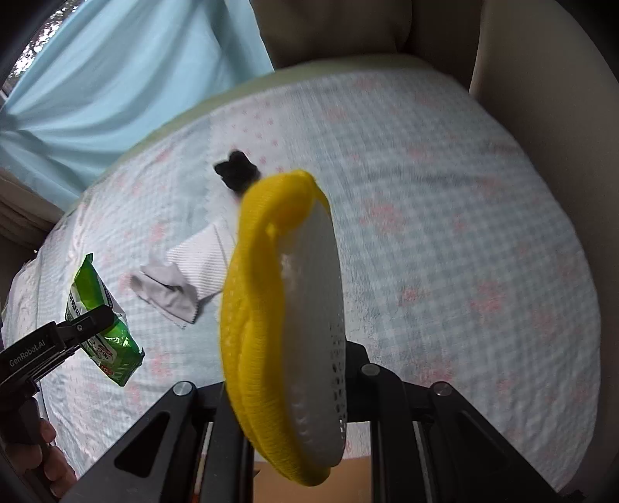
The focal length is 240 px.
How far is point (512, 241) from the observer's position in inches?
8.96

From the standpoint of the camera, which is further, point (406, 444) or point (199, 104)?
point (199, 104)

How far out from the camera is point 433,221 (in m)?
0.26

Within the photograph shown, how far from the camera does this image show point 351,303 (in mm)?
258

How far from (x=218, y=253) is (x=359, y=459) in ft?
1.05

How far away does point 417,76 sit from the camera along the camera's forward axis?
0.35 meters

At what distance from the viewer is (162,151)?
431 mm

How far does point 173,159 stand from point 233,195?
0.22 m

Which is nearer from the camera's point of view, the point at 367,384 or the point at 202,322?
the point at 367,384

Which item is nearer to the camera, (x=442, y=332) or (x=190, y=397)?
(x=190, y=397)

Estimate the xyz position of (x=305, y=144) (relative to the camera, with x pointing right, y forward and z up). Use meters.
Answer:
(-0.008, 0.342, 0.189)

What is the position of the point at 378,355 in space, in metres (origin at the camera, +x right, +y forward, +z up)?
(0.073, 0.234, -0.098)

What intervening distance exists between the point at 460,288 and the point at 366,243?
0.12 metres

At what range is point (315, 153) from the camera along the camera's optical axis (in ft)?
1.09

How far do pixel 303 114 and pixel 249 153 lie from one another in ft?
0.40

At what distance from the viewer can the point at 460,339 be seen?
0.22m

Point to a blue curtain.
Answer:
(115, 77)

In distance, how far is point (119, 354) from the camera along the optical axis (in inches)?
5.97
